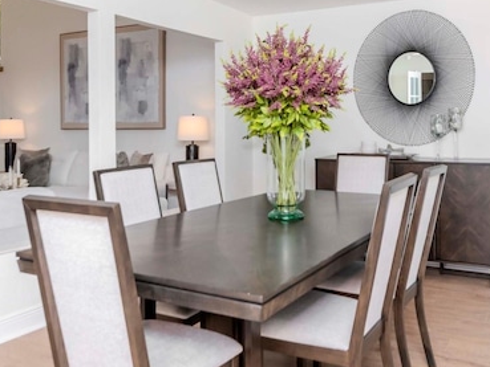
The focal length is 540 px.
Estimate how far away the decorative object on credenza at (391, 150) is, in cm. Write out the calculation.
Opposite edges: (377, 149), (408, 155)
Actual size ≈ 27.1 cm
Apparent size = √((408 - 377)² + (155 - 149)²) = 32 px
Depth = focal length · actual size / apparent size = 540 · 27.1 / 32 = 457.3 cm
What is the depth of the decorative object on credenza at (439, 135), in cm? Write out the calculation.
Opposite edges: (439, 114), (440, 158)
Actual size ≈ 37.3 cm
Apparent size = √((440 - 439)² + (158 - 114)²) = 44 px
Depth = focal length · actual size / apparent size = 540 · 37.3 / 44 = 457.8 cm
